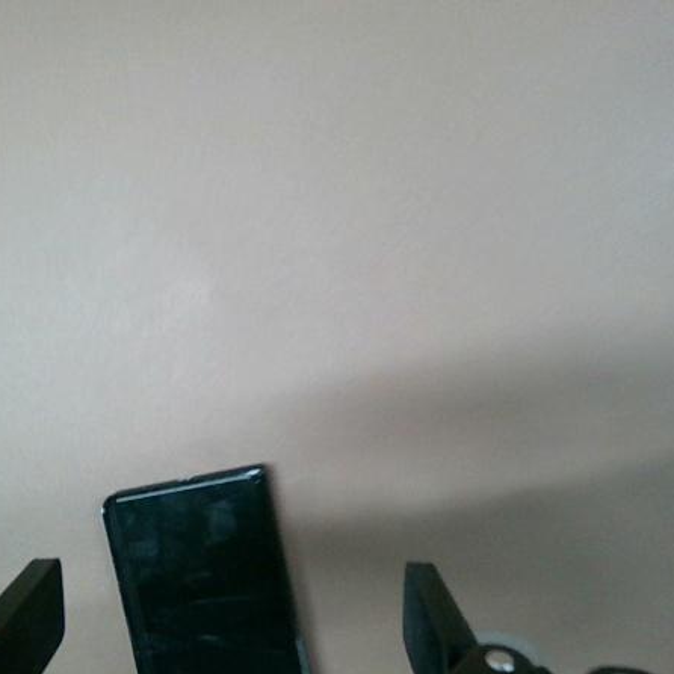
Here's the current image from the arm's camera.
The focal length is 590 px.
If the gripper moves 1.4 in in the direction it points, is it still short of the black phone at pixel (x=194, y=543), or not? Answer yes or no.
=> Yes.
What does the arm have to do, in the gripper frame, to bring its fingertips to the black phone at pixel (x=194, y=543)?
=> 0.9 in to the left, 0.9 in down and 3.0 in forward.
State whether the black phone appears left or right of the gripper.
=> Left.
